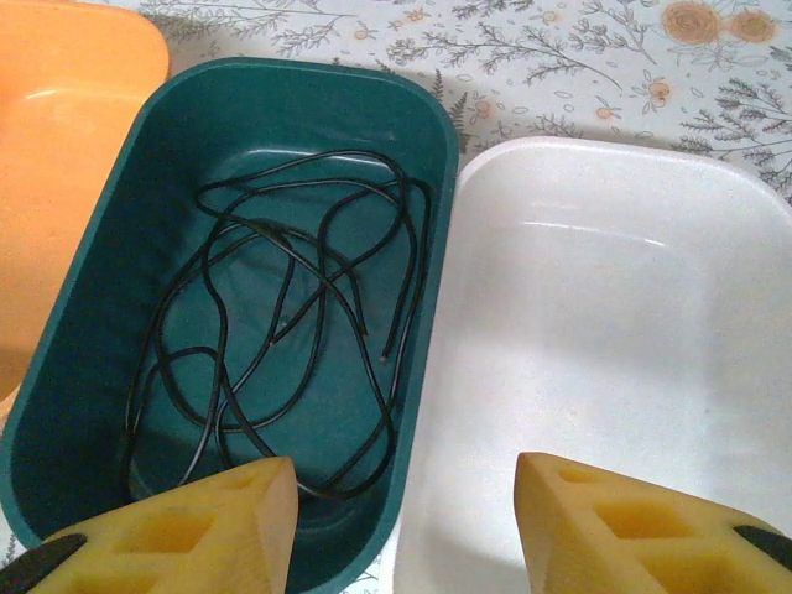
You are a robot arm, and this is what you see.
<question>How close are the fingertips to the orange bin at pixel (81, 64), distance-wise?</question>
<answer>352 mm</answer>
<question>What about the teal bin at pixel (235, 116), within 330 mm of the jaw tips? Answer yes or no.</question>
<answer>Yes</answer>
<question>Which way is the white tray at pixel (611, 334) from the fingertips, left or right, and how far?</question>
<answer>116 mm to the right</answer>
<question>Quick check: fingertips to the white tray, along the approach axis, how far?</question>
<answer>159 mm</answer>
